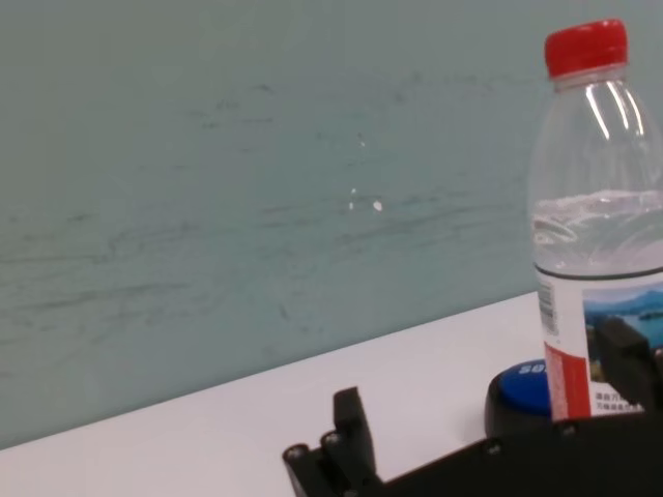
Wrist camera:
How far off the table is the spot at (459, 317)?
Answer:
It's 0 in up.
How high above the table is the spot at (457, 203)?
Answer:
It's 4 in up.
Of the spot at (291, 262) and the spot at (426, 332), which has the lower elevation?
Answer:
It's the spot at (426, 332).
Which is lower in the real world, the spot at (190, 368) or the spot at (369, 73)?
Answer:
The spot at (190, 368) is lower.
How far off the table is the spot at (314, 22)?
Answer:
It's 11 in up.
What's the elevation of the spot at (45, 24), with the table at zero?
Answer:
It's 12 in up.
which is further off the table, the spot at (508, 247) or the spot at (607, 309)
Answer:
It's the spot at (607, 309).
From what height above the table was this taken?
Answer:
It's 8 in up.
